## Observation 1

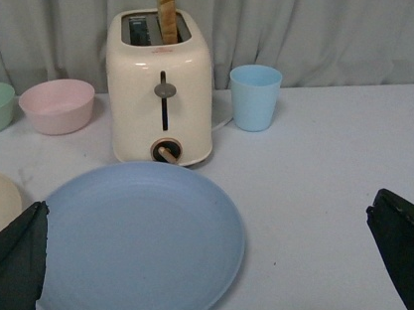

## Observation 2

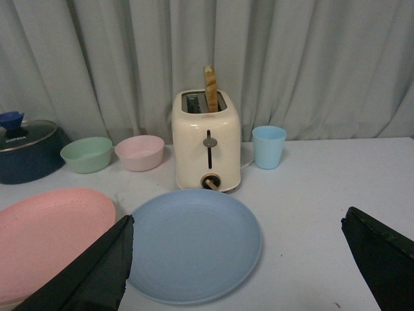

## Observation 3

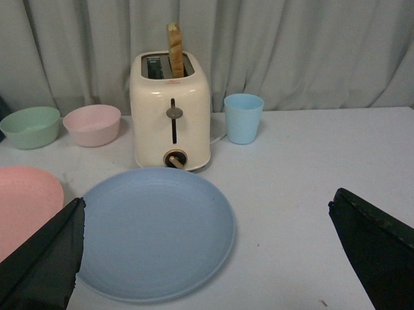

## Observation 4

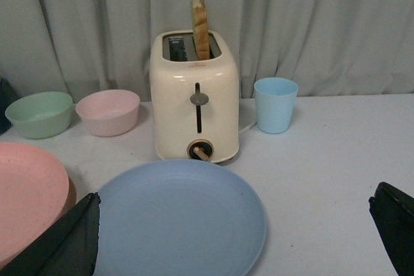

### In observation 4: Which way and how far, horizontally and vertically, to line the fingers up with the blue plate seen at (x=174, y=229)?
0.04m to the left and 0.26m down.

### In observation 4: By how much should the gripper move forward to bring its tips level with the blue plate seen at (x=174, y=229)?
0.22m.

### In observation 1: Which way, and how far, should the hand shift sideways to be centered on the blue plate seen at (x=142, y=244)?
0.03m to the left.

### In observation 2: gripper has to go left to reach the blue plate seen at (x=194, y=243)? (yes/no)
Yes.

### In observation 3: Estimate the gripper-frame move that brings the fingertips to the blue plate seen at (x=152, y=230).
0.04m to the left, 0.26m down and 0.22m forward.

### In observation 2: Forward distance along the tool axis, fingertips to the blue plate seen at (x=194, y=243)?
0.22m.

